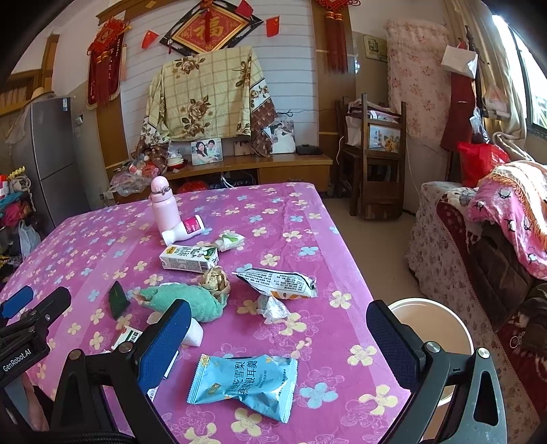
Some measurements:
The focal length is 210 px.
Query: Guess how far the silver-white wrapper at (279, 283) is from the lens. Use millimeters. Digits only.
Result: 309
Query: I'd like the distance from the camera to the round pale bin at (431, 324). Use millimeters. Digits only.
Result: 388
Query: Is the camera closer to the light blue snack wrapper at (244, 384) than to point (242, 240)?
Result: yes
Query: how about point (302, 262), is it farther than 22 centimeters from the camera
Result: yes
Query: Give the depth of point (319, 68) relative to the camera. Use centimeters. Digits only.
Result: 128
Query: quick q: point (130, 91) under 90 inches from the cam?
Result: yes
